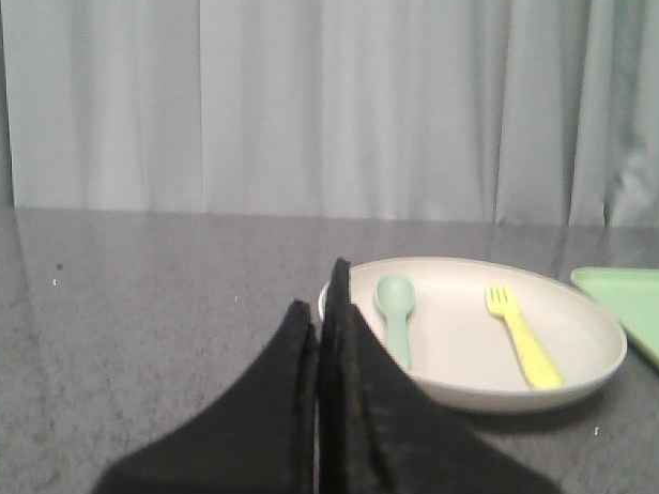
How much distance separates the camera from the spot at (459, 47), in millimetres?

The camera is 713 mm from the spot at (459, 47).

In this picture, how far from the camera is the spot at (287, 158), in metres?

Maybe 0.770 m.

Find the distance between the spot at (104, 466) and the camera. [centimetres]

That's 28.2 cm.

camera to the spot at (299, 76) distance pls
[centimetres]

That's 73.3 cm.

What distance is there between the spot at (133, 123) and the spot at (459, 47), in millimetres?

I get 477 mm.

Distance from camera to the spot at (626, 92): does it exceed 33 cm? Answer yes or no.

Yes

